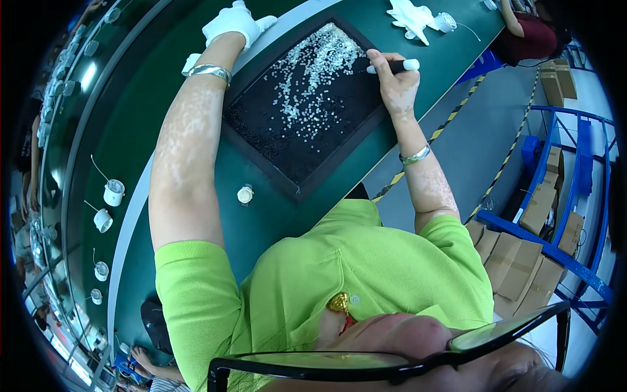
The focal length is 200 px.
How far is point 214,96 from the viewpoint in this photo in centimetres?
17.7

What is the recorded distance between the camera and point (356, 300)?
20.1cm

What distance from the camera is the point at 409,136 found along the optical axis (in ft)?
0.939

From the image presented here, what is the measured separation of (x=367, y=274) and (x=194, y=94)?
0.913ft

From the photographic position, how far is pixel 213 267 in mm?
161

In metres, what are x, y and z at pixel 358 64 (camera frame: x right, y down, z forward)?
(0.071, -0.254, 0.283)

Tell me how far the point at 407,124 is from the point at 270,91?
0.740 ft

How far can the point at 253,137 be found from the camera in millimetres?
294

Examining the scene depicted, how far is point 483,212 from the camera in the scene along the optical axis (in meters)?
1.425

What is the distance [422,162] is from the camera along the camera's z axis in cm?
30.2

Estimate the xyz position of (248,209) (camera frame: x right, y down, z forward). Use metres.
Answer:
(-0.123, 0.004, 0.344)

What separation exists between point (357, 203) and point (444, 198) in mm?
215

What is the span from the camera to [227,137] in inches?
11.31

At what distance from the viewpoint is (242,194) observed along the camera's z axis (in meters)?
0.320

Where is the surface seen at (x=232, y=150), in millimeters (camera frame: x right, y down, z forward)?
(-141, -94, 299)
